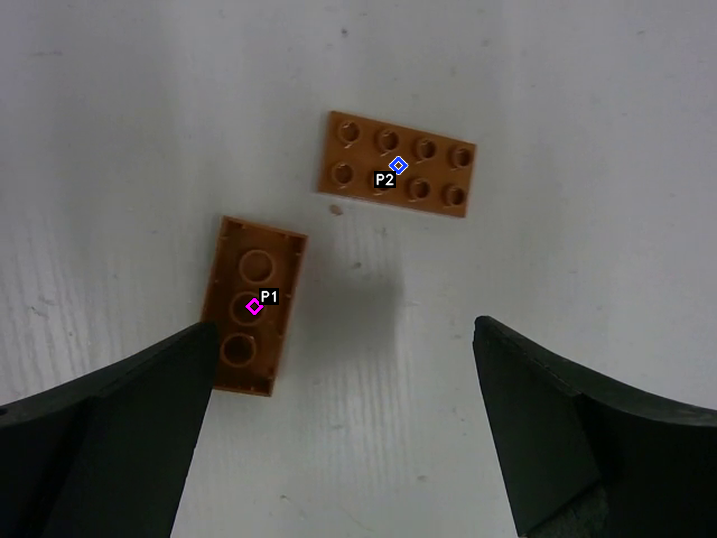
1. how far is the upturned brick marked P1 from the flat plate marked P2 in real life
approximately 7.9 cm
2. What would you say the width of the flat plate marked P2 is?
approximately 3.1 cm
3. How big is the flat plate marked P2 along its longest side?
approximately 6.3 cm
